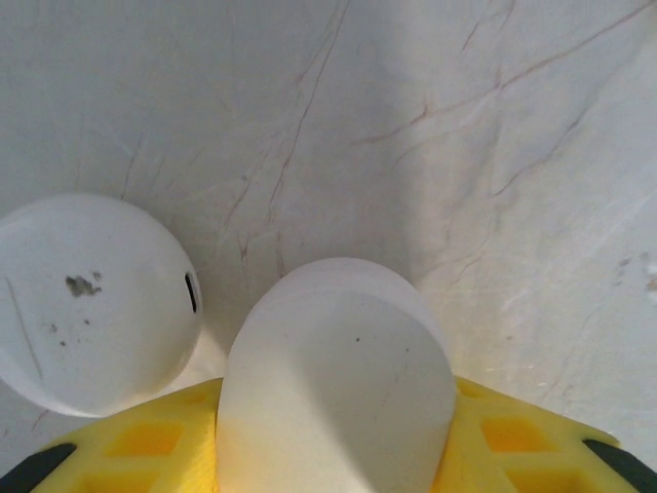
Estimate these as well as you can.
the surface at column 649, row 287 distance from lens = 8 cm.
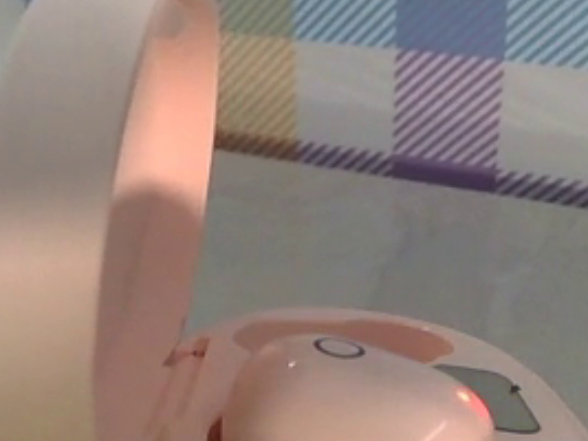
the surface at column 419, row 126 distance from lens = 70 cm.
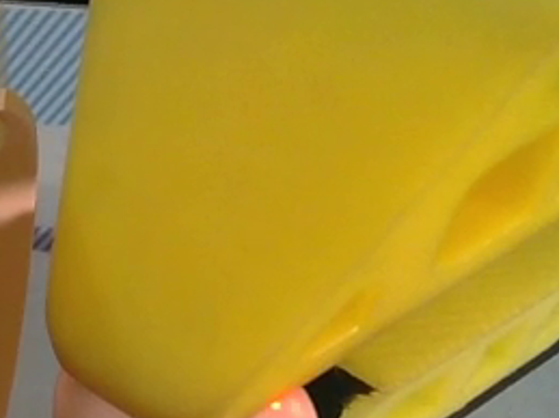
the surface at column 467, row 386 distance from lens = 9 cm.
